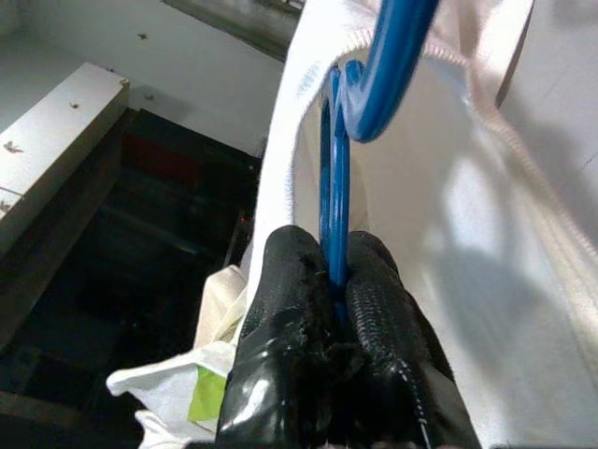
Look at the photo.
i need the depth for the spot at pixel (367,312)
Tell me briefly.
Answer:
About 2.5 in from the camera.
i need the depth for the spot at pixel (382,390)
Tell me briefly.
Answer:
About 2.2 in from the camera.
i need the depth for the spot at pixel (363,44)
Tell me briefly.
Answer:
About 4.0 in from the camera.
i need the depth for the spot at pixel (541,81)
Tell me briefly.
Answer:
About 7.0 in from the camera.
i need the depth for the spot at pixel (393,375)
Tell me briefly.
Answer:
About 2.2 in from the camera.
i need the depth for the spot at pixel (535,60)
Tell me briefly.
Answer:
About 7.5 in from the camera.
